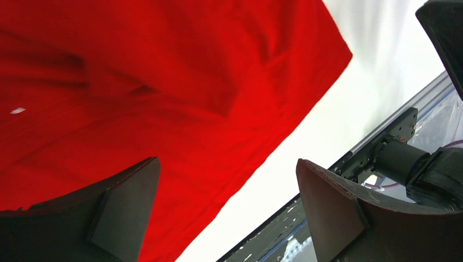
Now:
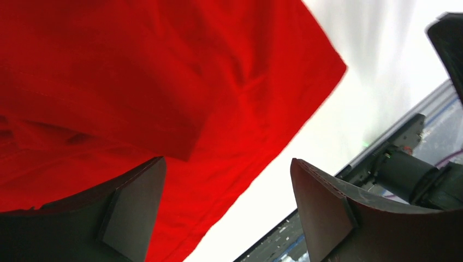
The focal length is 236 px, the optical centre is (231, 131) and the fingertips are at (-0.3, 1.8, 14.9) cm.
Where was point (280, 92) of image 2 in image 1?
[296, 72]
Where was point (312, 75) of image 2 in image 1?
[322, 59]
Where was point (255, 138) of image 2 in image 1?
[273, 114]
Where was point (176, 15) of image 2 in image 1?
out of view
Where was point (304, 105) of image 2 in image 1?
[315, 86]
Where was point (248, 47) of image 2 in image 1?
[273, 27]
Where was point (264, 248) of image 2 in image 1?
[273, 227]
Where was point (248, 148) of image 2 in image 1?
[267, 122]
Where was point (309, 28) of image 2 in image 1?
[322, 15]
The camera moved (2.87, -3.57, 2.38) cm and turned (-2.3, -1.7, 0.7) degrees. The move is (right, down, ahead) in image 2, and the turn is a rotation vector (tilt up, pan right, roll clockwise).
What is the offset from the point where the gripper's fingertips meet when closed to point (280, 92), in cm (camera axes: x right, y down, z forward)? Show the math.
In image 1: (296, 72)
Lens distortion: small
With the camera's turn undone = (296, 72) rotated by (2.3, 1.7, -0.7) degrees = (304, 60)
Disparity in y = 60 - 92 = -32 px
Pixels from centre = 60 - 131 = -71 px
Depth = (focal length · move down - pixels from centre · move ahead) / disparity = (236 · (-3.57) - (-71) · 2.38) / (-32) = (-842.52 - (-168.98)) / (-32) = -673.54 / (-32) = 21.0 cm
Right of the camera = (x - centre x) · depth / focal length = (280 - 231) · 21.0 / 236 = 4.4 cm
Down from the camera = (y - centre y) · depth / focal length = (92 - 131) · 21.0 / 236 = -3.5 cm
From the fingertips = (right, down, depth) - fingertips = (4.4, -3.5, 21.0) - (-0.3, 1.8, 14.9) = (4.7, -5.3, 6.1) cm
Between the fingers? no
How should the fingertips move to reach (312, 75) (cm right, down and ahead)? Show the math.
In image 1: (322, 59)
Lens distortion: small
With the camera's turn undone = (322, 59) rotated by (2.3, 1.7, -0.7) degrees = (330, 46)
Disparity in y = 46 - 75 = -29 px
Pixels from centre = 46 - 131 = -85 px
Depth = (focal length · move down - pixels from centre · move ahead) / disparity = (236 · (-3.57) - (-85) · 2.38) / (-29) = (-842.52 - (-202.3)) / (-29) = -640.22 / (-29) = 22.1 cm
Right of the camera = (x - centre x) · depth / focal length = (312 - 231) · 22.1 / 236 = 7.6 cm
Down from the camera = (y - centre y) · depth / focal length = (75 - 131) · 22.1 / 236 = -5.2 cm
From the fingertips = (right, down, depth) - fingertips = (7.6, -5.2, 22.1) - (-0.3, 1.8, 14.9) = (7.9, -7.0, 7.2) cm
Between the fingers? no
